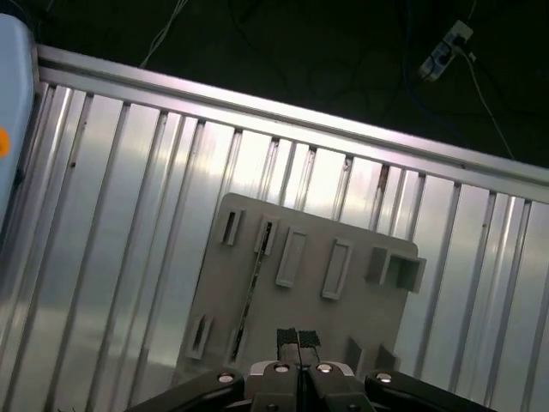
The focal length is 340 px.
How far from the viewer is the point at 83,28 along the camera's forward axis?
46.07 inches

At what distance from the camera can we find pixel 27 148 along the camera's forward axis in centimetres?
34.1

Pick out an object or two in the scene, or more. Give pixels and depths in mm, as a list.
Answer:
- small bracket (266, 233): 321 mm
- plate (369, 309): 341 mm
- ram (251, 282): 336 mm

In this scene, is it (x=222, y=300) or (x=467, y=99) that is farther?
(x=467, y=99)

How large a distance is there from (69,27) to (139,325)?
1258mm

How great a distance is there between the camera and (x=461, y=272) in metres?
0.35

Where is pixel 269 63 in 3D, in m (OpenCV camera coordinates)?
(-0.011, -0.516, 1.182)

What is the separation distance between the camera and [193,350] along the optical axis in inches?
12.52

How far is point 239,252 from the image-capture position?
1.117 feet

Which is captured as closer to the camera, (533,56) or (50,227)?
(50,227)

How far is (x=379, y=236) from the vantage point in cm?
34.5

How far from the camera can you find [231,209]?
0.32 meters

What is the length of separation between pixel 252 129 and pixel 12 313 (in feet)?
1.00

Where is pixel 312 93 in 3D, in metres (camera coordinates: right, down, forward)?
(0.138, -0.410, 1.180)

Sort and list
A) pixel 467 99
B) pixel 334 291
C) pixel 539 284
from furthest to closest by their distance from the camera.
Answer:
pixel 467 99, pixel 539 284, pixel 334 291

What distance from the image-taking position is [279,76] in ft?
3.87

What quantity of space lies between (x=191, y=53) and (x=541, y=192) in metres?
1.13

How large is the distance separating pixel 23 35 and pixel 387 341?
1.513ft
